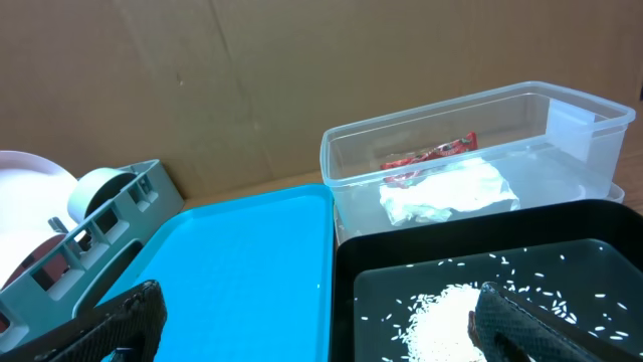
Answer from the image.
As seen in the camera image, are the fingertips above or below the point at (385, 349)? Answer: above
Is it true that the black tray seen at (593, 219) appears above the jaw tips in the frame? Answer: yes
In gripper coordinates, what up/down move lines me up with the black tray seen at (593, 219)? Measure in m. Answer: down by 0.093
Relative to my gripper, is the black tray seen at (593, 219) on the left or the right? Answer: right
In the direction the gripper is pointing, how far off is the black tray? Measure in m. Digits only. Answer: 0.197
